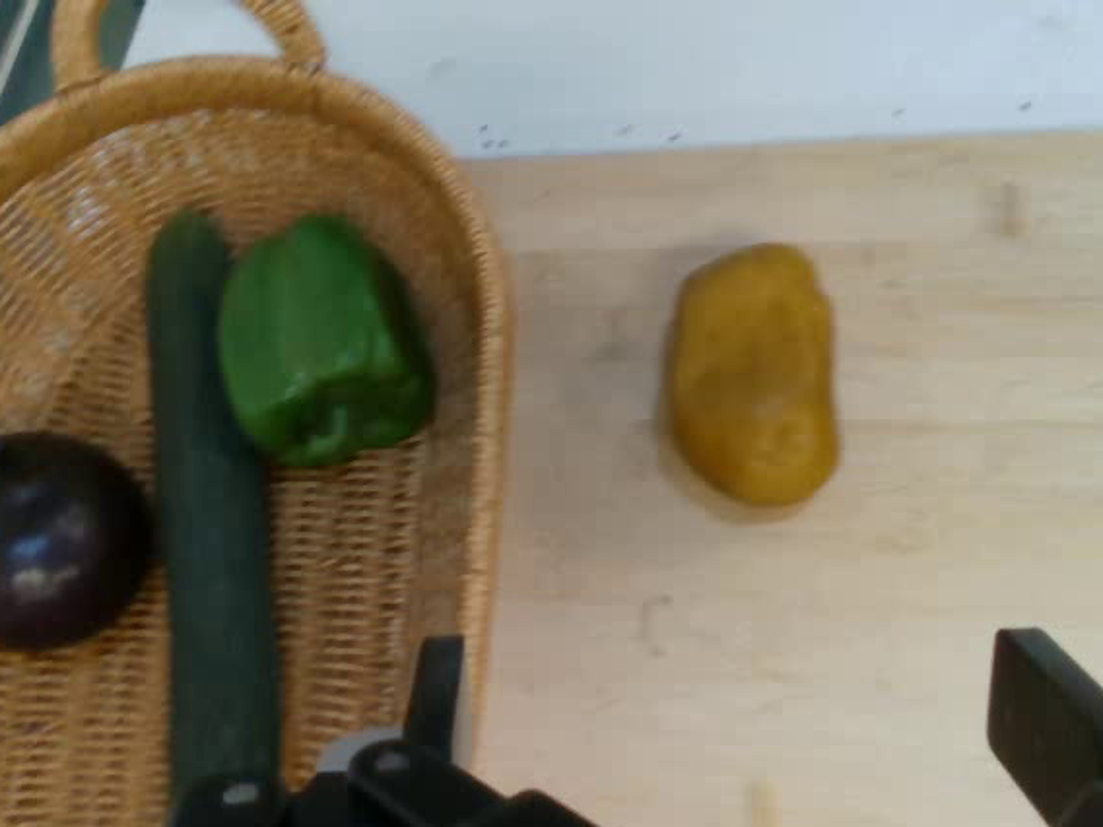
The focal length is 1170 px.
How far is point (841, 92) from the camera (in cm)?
48.9
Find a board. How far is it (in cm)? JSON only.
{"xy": [931, 581], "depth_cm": 39.9}
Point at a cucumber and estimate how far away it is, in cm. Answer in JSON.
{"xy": [212, 546], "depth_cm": 40.6}
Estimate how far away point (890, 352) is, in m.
0.430
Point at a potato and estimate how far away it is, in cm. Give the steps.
Pixel: (750, 373)
Opposite edges: (741, 249), (754, 507)
Apparent size = sqrt((754 - 741)**2 + (507 - 249)**2) = 258 px
Real size ~ 9.1 cm
Depth = focal length * real size / apparent size = 1170 * 9.1 / 258 = 41.3 cm
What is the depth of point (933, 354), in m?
0.426
